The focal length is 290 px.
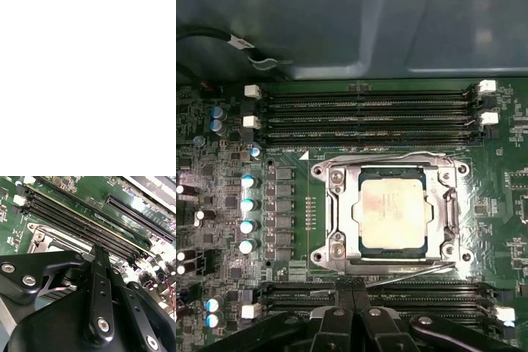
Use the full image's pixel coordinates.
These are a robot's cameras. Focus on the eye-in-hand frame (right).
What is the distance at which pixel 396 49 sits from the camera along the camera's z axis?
16.9 cm

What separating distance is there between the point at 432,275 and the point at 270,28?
17.0 centimetres

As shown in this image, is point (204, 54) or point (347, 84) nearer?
point (204, 54)

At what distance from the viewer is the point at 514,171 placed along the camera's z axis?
196 millimetres

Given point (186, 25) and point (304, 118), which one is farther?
point (304, 118)

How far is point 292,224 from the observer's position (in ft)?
0.602

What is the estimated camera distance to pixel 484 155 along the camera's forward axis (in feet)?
0.644

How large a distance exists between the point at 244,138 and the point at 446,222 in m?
0.136

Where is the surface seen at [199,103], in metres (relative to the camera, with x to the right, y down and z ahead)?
(-0.106, -0.050, 0.195)

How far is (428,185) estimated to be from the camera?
0.609ft

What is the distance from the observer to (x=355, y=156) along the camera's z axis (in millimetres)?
192

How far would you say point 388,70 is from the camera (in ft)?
0.627

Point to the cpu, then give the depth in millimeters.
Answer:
(393, 214), 182 millimeters

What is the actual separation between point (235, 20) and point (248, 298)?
149 mm

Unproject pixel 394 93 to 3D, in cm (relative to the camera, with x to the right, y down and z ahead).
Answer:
(2.8, -5.5, 19.7)

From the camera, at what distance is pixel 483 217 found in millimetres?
191

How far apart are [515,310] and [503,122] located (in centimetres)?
12.0

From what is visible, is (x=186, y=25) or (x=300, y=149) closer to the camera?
(x=186, y=25)
